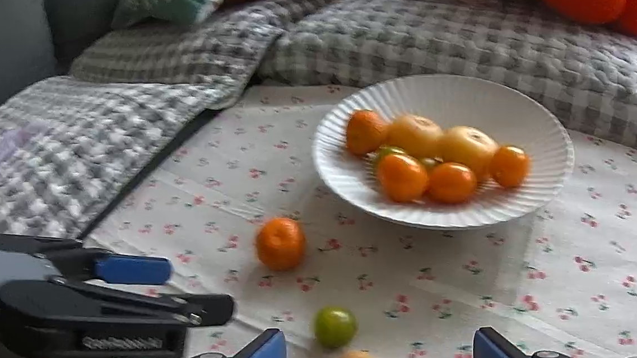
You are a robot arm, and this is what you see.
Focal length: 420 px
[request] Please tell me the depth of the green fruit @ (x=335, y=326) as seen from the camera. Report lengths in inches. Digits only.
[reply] 9.9
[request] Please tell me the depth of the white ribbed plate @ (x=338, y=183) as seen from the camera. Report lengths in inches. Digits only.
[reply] 12.0
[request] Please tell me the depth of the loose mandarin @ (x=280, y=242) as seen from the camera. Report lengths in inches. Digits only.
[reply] 11.4
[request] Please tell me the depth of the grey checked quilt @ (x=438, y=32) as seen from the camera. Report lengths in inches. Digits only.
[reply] 17.0
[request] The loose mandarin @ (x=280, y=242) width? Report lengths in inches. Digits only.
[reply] 1.5
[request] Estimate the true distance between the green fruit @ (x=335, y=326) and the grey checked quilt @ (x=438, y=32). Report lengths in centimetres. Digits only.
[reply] 35.5
